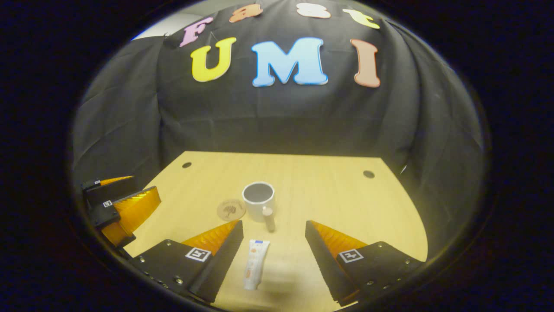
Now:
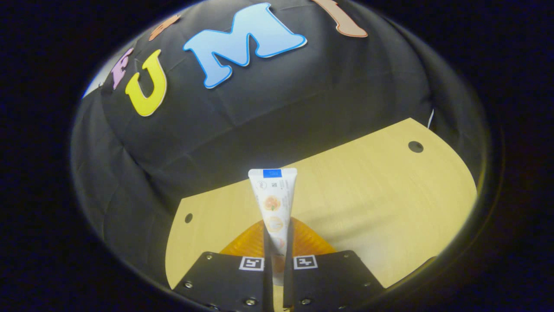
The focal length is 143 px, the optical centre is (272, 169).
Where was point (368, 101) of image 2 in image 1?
[350, 134]
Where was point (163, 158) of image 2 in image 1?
[188, 116]
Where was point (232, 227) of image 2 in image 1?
[225, 173]
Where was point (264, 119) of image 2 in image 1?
[277, 120]
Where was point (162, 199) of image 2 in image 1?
[160, 145]
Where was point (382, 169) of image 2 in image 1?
[335, 174]
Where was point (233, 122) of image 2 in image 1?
[257, 114]
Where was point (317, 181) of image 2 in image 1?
[291, 167]
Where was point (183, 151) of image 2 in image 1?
[209, 118]
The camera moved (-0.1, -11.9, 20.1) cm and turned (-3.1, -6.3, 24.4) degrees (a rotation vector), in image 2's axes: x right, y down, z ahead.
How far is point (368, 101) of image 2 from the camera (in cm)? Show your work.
Same point in image 1: (350, 134)
Lens distortion: too large to triangulate
Depth: about 34.3 cm
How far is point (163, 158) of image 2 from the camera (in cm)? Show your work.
Same point in image 1: (188, 116)
Lens distortion: too large to triangulate
Depth: about 59.4 cm
